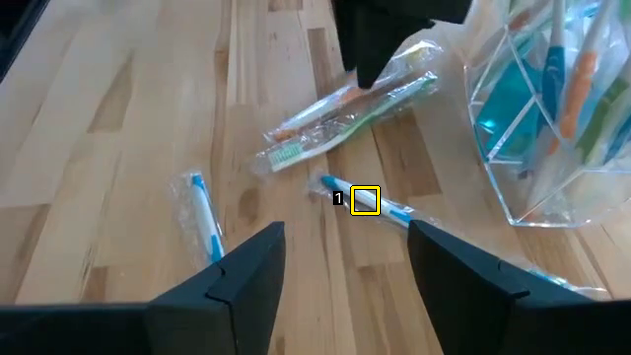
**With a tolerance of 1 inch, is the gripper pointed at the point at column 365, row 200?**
Nope.

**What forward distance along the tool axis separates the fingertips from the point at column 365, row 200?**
5.0 inches.

